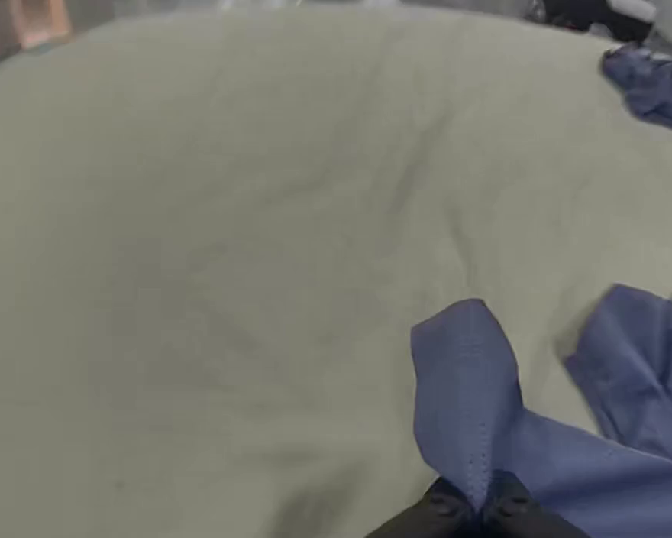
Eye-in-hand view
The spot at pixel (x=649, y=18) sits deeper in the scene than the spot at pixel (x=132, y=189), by 1361 millimetres.
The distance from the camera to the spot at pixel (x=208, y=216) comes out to 310 millimetres.
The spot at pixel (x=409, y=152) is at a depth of 357 millimetres.
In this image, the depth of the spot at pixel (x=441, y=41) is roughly 537 millimetres.
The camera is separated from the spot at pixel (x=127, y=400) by 223 millimetres.
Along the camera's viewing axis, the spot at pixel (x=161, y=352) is 242 millimetres out.
